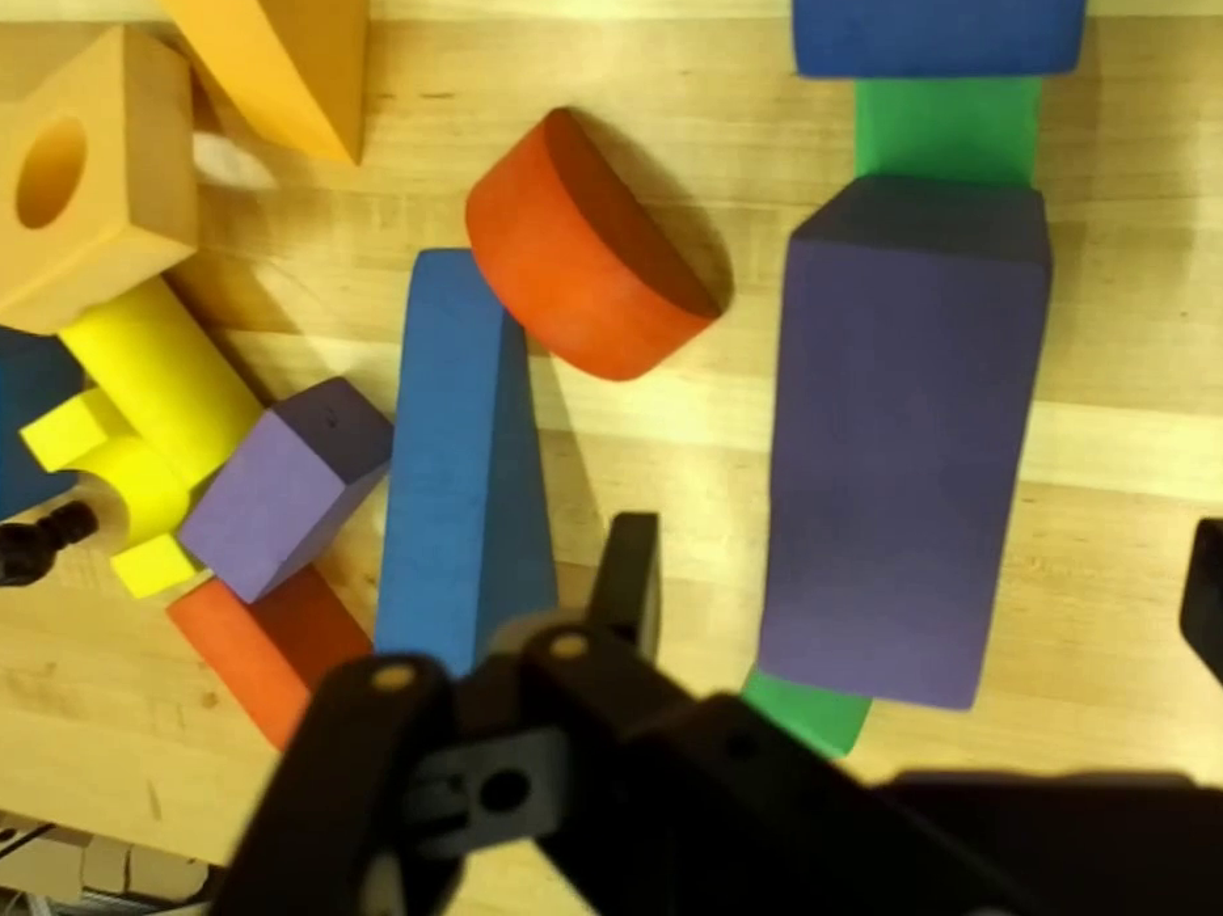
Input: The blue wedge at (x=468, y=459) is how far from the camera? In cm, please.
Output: Depth: 30.6 cm.
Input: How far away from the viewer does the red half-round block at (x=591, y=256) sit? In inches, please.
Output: 10.3 in, roughly.
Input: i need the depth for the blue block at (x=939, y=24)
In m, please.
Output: Looks like 0.119 m.
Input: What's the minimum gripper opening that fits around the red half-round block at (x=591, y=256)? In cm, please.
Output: My estimate is 5.2 cm.
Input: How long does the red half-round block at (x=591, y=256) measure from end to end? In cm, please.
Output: About 7.5 cm, I think.
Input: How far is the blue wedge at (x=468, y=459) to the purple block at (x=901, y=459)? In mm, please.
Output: Around 200 mm, point to point.
